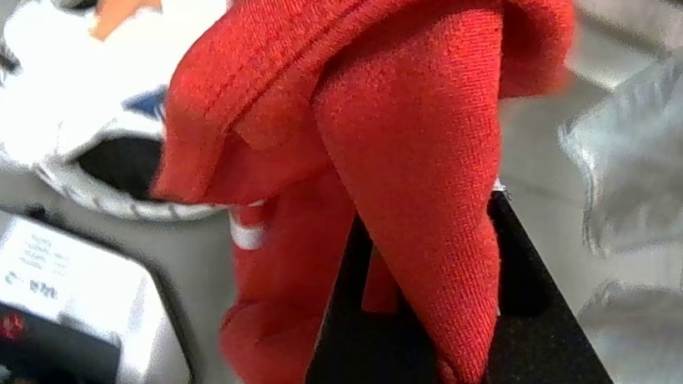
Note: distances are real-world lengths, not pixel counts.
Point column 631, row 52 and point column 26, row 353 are 960 millimetres apart.
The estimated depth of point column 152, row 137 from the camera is 636 millimetres.
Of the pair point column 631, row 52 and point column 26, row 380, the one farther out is point column 631, row 52.
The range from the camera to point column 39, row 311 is 647 millimetres.
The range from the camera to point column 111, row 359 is 642 millimetres.
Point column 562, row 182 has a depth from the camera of 915 millimetres.
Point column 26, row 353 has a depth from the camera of 628 millimetres.
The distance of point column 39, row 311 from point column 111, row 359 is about 100 millimetres.
